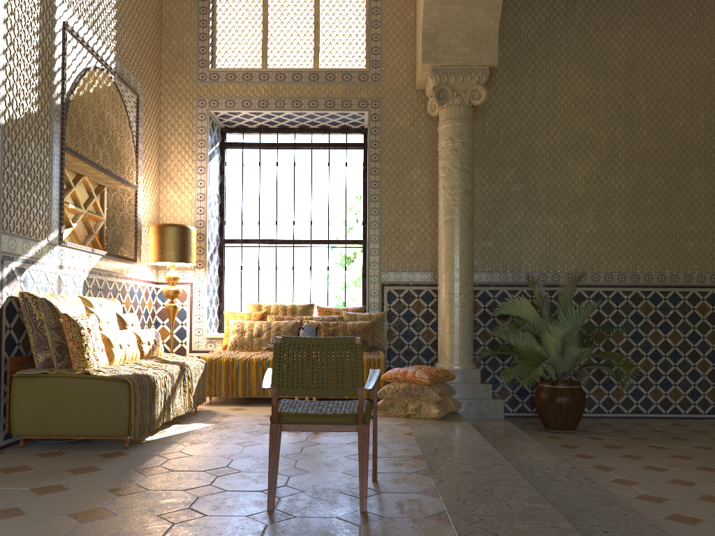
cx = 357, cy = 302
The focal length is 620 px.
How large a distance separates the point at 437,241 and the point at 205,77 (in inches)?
197

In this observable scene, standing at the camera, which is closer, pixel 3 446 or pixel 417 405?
pixel 3 446

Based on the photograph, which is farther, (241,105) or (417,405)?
(241,105)

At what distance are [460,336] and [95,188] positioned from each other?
19.5 feet

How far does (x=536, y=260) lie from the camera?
10.8 m

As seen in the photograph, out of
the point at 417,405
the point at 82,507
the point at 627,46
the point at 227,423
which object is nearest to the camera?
the point at 82,507

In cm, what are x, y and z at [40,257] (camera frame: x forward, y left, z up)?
(687, 353, 50)

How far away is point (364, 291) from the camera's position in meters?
11.7

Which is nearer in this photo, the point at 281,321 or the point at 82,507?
the point at 82,507

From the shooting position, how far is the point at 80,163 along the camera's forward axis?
26.4 feet

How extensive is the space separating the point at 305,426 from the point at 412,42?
8527 mm

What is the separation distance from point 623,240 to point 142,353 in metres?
8.11

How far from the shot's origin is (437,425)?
776cm

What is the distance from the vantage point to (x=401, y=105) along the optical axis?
35.6ft

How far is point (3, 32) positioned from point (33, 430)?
397 cm

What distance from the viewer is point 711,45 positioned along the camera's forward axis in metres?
10.8

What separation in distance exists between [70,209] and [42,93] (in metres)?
1.68

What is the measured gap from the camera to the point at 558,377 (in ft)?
30.3

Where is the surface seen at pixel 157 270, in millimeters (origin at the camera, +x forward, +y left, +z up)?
(10788, 3491, 560)

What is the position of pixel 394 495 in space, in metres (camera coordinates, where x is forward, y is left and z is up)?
(4.66, -0.28, -1.46)

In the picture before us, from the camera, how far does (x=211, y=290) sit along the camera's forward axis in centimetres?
1119

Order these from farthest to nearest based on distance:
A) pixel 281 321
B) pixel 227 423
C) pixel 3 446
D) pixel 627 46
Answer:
pixel 627 46, pixel 281 321, pixel 227 423, pixel 3 446

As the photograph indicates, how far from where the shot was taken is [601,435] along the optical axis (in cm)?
914
